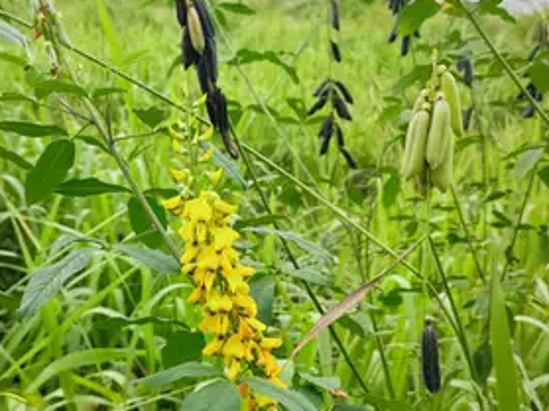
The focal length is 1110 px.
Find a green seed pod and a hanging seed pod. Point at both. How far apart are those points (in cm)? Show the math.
Green seed pod: pixel (416, 146), depth: about 57.7 cm
Hanging seed pod: pixel (439, 132), depth: about 56.8 cm
Gap in the image plane: about 1.2 cm
Depth gap = 57.7 - 56.8 = 0.9 cm
Distance = sqrt(gap in the image plane^2 + depth gap^2) = sqrt(1.2^2 + 0.9^2) = 1.5 cm
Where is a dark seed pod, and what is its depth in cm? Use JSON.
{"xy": [221, 118], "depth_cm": 60.6}
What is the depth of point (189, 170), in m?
0.540
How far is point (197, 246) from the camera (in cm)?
52.2
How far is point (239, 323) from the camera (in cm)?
53.1
